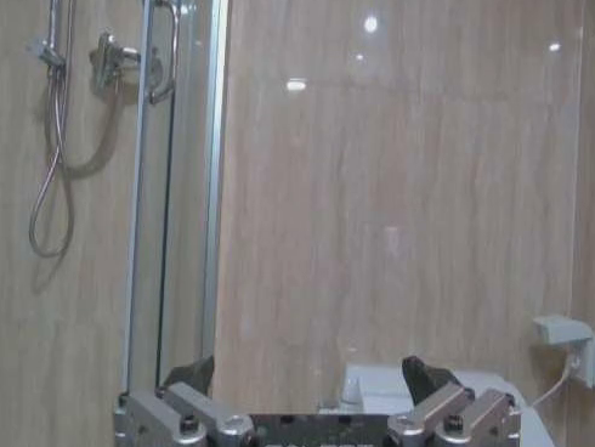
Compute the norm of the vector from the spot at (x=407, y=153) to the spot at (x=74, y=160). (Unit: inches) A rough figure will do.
Roughly 38 in.

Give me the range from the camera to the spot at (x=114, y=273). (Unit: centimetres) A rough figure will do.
Its depth is about 112 cm.

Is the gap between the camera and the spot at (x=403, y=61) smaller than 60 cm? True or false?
False

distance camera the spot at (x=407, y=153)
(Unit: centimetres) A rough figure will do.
Maybe 116 cm.

